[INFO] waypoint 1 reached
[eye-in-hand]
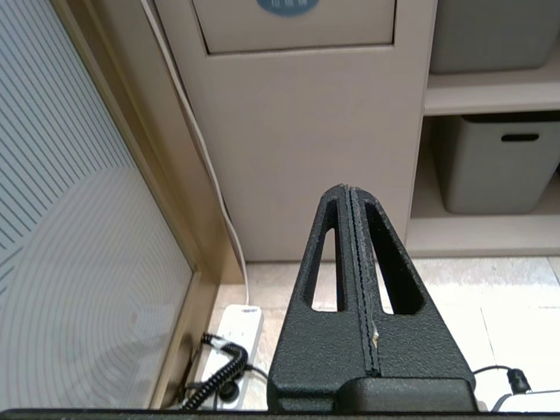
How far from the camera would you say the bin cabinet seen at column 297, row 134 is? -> Roughly 28.0 inches.
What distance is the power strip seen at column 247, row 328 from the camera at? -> Roughly 34.1 inches.
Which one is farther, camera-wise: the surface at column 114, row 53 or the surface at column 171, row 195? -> The surface at column 171, row 195.
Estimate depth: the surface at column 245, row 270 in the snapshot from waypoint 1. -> Roughly 36.7 inches.
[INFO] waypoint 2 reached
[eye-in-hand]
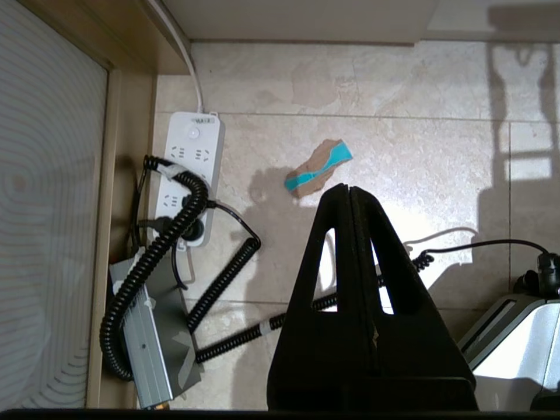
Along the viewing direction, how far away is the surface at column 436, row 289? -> Roughly 25.0 inches.
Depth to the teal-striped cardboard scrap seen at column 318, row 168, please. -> Roughly 26.4 inches.
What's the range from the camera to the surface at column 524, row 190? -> Roughly 24.6 inches.
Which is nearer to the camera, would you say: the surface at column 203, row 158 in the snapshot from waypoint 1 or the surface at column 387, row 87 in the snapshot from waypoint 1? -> The surface at column 387, row 87 in the snapshot from waypoint 1.
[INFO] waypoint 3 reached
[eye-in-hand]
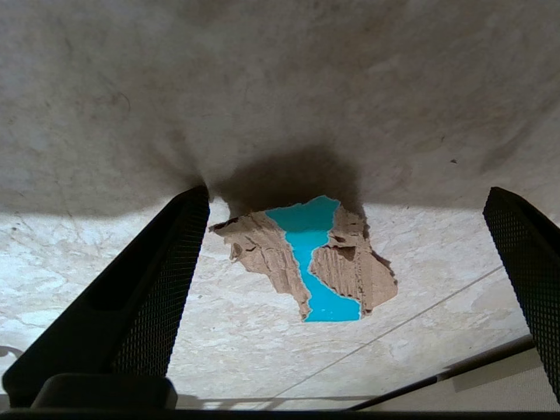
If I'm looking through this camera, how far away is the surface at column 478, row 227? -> Roughly 6.3 inches.
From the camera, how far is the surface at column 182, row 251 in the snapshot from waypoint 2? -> Roughly 27.1 inches.
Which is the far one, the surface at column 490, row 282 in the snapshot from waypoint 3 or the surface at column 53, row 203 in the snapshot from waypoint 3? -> The surface at column 490, row 282 in the snapshot from waypoint 3.
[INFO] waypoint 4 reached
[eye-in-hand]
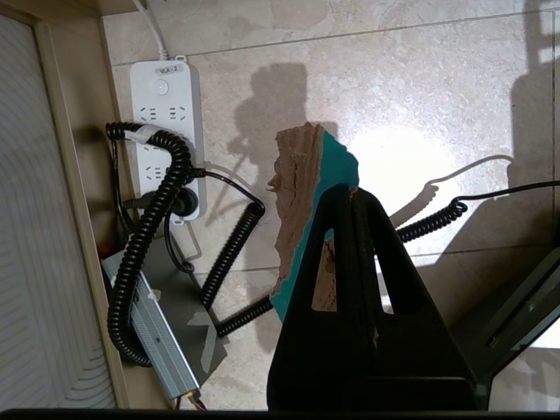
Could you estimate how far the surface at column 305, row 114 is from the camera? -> Roughly 22.2 inches.
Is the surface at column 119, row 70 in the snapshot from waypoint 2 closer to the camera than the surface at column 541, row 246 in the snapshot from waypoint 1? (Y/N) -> Y.
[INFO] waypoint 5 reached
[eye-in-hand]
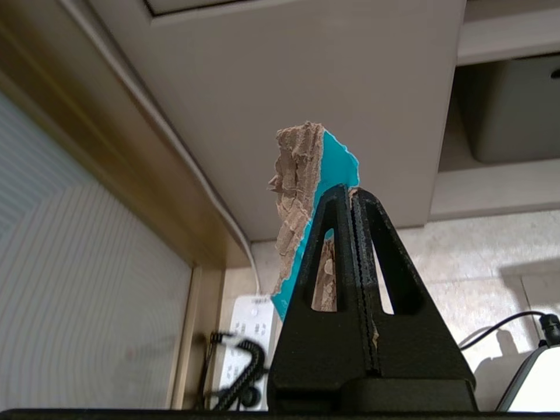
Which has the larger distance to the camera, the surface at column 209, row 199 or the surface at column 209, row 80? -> The surface at column 209, row 199.
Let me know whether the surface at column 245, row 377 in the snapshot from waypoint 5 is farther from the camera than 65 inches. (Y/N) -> N.
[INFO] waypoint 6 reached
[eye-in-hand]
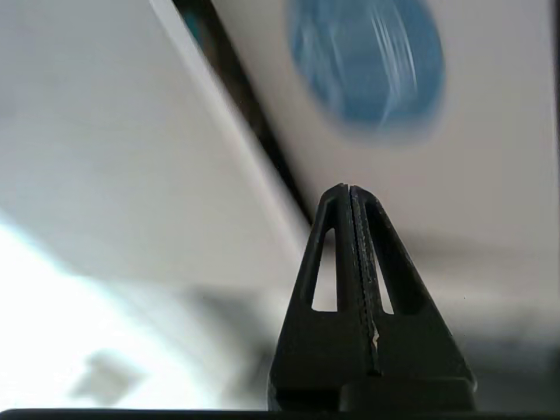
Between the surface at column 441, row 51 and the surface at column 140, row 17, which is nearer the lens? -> The surface at column 441, row 51.
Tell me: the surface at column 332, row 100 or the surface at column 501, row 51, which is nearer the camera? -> The surface at column 501, row 51.
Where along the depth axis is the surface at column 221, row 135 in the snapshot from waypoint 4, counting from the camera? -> Roughly 23.1 inches.
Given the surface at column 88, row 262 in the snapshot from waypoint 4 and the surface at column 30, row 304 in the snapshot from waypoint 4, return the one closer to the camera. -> The surface at column 30, row 304 in the snapshot from waypoint 4.
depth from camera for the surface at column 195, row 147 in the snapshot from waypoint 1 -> Roughly 27.8 inches.
